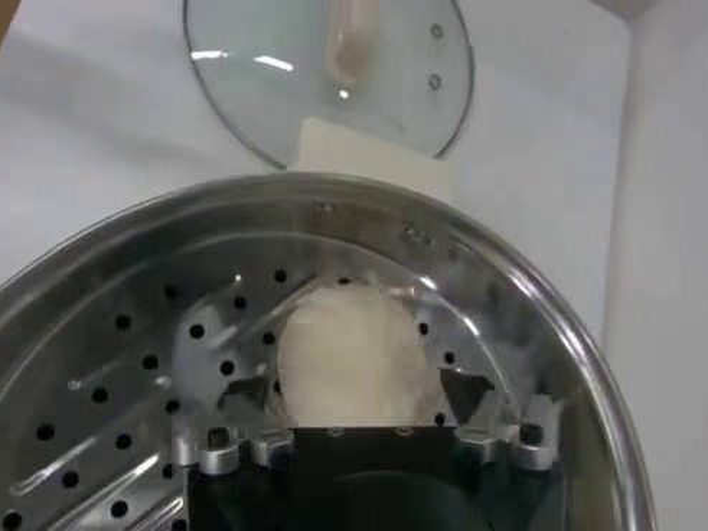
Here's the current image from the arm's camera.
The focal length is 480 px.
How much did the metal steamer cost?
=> I can't tell its price from the photo.
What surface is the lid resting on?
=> It is resting on a plain white surface.
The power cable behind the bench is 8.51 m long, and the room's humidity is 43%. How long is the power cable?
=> 8.51 m
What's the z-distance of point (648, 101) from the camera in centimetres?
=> 55.9 cm or so.
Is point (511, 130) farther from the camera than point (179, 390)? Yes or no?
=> Yes.
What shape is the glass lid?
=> Round
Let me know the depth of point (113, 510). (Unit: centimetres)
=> I'd estimate 20.2 cm.
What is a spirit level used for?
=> It is used to check whether a surface is level or upright.
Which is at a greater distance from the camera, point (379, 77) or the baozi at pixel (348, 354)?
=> Point (379, 77), it's more distant.
